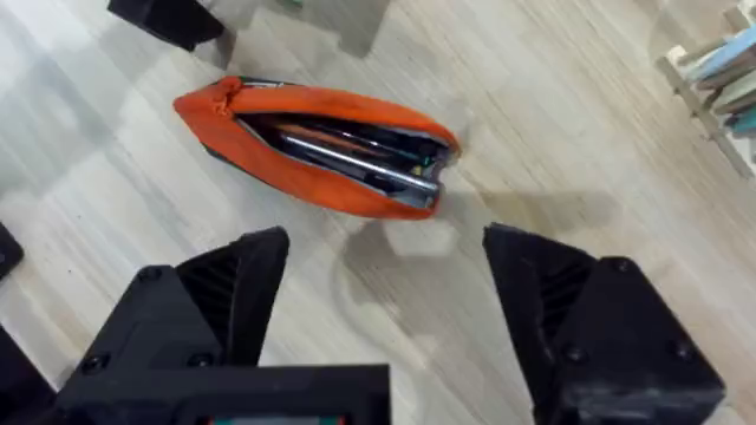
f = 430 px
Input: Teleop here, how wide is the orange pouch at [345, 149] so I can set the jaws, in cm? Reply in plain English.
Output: It measures about 8.5 cm.
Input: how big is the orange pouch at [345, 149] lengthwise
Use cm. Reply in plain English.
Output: My estimate is 22.1 cm.
